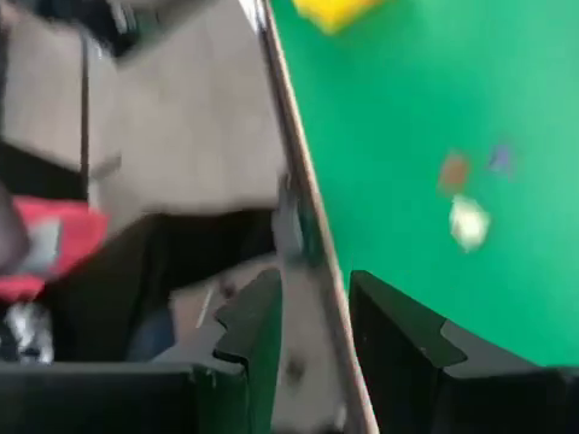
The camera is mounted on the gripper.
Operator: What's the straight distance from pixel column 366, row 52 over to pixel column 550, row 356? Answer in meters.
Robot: Straight line: 0.323 meters.
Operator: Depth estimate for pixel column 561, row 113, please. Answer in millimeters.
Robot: Depth: 305 millimeters.
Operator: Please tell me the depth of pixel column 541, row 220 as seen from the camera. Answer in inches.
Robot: I'd estimate 11.4 inches.
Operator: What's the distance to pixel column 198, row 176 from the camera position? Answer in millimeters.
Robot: Roughly 1653 millimeters.
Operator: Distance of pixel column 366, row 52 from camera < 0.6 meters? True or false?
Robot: True
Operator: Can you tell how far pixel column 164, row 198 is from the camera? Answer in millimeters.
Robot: 1722 millimeters or so.
